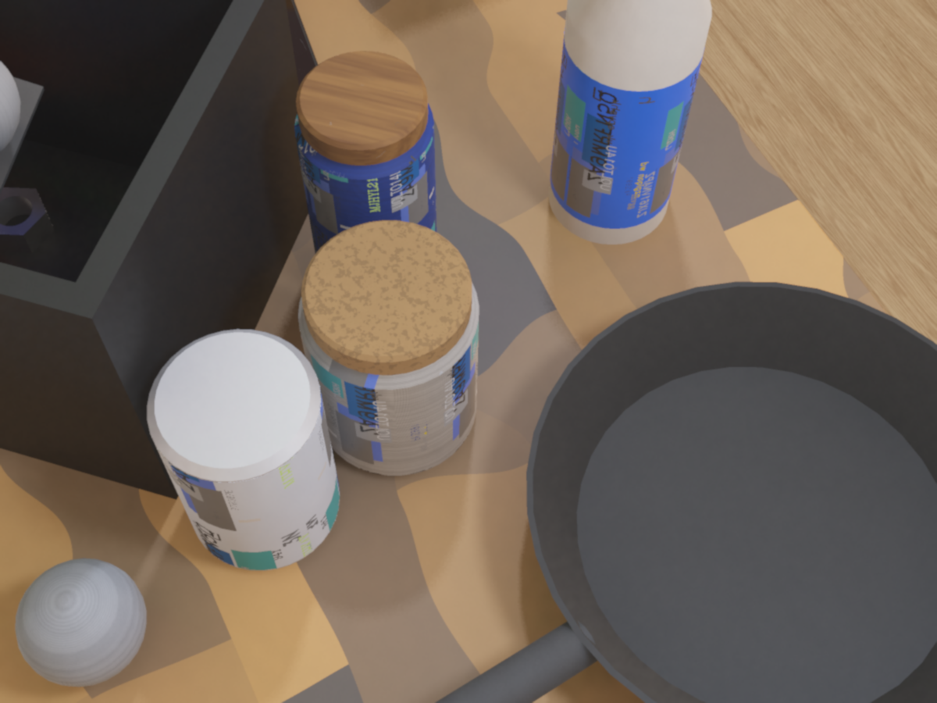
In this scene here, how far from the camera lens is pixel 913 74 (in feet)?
6.538

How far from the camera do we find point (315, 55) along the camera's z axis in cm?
78.6

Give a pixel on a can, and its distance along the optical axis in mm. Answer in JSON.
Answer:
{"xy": [247, 447], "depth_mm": 524}

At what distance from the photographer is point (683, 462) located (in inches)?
25.17

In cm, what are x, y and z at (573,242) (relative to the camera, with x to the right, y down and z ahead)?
(6.0, -6.2, 71.4)

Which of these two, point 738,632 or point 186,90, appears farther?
point 738,632

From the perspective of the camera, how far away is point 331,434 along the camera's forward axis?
624 millimetres

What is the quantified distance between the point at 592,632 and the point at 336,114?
26.4cm

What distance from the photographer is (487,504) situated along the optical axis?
0.631m

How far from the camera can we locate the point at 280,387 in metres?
0.539

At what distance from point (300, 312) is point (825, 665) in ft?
0.963

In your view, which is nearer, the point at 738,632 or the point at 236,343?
the point at 236,343

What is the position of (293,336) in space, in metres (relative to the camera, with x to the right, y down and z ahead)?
(-0.094, -0.008, 0.681)

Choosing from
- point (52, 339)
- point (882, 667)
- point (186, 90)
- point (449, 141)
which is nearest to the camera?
point (52, 339)

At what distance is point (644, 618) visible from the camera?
1.960 ft

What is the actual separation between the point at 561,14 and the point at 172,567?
1.398ft

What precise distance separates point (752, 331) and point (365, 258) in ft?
0.711

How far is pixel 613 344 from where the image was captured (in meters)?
0.635
